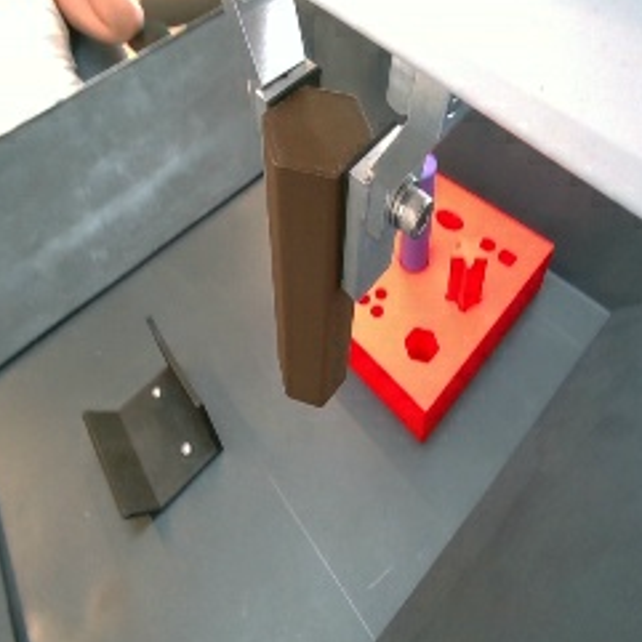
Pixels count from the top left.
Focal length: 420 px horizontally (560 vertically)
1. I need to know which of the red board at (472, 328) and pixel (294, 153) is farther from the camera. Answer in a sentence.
When the red board at (472, 328) and pixel (294, 153) are compared by camera distance, the farther is the red board at (472, 328).
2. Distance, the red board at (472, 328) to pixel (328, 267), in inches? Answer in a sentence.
The real-world distance between the red board at (472, 328) and pixel (328, 267) is approximately 13.5in.
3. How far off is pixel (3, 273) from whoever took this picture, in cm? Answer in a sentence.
Along the camera's viewing axis, pixel (3, 273) is 54.8cm out.
